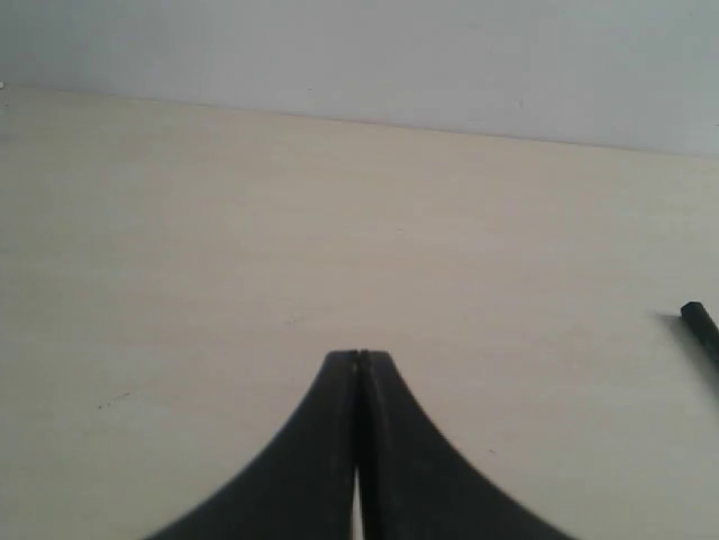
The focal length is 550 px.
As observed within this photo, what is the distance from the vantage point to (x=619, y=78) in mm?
664

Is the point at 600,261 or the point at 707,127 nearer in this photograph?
the point at 600,261

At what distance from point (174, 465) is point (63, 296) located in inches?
6.50

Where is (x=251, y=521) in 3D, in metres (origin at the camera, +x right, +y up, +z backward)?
(-0.012, -0.030, -0.061)

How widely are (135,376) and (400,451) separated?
297mm

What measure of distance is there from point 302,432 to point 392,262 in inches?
14.72

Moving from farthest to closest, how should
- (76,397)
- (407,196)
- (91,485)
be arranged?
1. (407,196)
2. (76,397)
3. (91,485)

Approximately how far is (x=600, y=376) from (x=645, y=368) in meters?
0.036

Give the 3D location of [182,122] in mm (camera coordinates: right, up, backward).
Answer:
(-201, 141, -638)

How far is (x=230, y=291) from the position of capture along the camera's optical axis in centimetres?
40.6

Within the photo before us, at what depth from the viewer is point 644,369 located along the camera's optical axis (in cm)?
37.9

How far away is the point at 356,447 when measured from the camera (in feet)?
0.321

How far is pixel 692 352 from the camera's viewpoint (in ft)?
1.300

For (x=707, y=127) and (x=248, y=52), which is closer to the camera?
(x=248, y=52)

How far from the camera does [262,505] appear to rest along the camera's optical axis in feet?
0.211

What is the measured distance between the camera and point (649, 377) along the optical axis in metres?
0.373

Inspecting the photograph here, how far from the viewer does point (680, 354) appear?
39.3 cm
